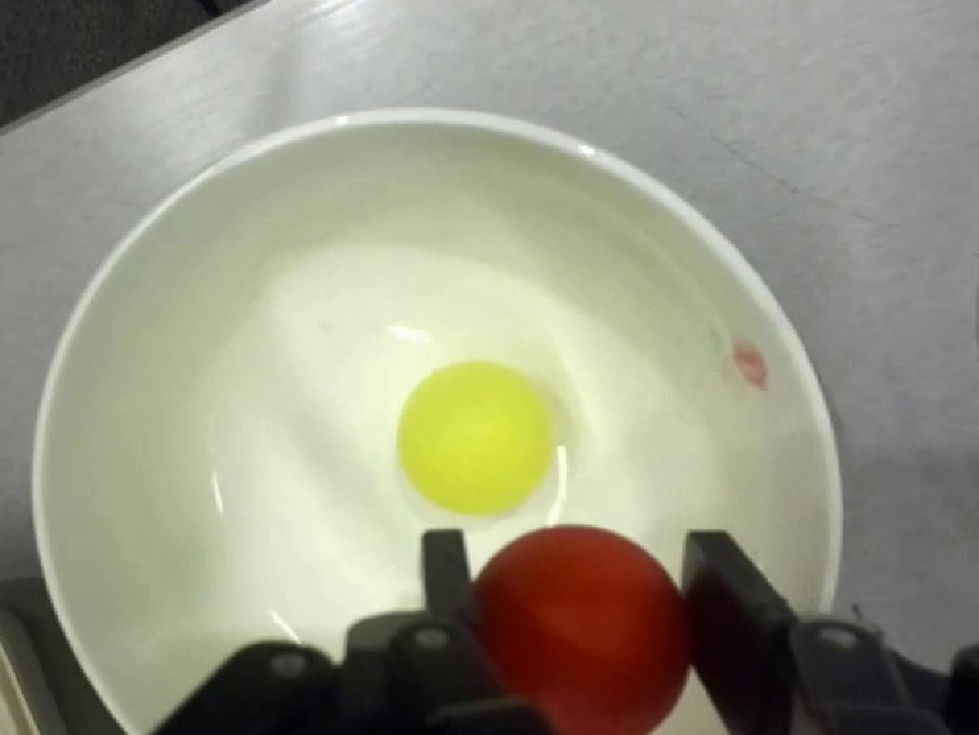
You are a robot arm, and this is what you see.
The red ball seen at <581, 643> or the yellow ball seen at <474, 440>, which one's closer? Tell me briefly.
The red ball, by the look of it.
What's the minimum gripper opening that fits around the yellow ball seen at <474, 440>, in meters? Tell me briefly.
roughly 0.041 metres
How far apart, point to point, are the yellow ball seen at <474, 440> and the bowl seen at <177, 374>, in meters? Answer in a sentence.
That's roughly 0.082 metres.
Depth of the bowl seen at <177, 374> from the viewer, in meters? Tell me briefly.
Maybe 0.260 metres.
